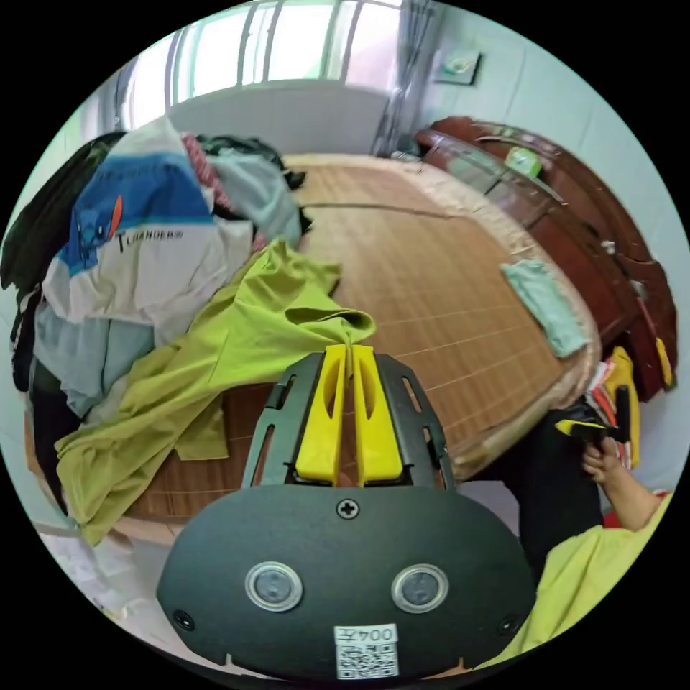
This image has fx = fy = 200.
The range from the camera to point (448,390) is 421 mm.
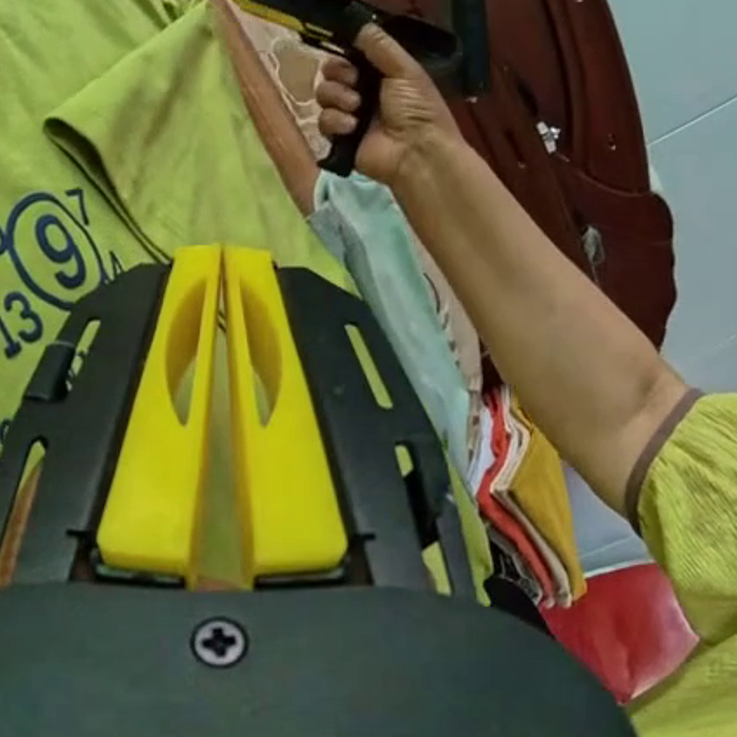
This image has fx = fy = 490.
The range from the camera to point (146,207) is 256 mm.
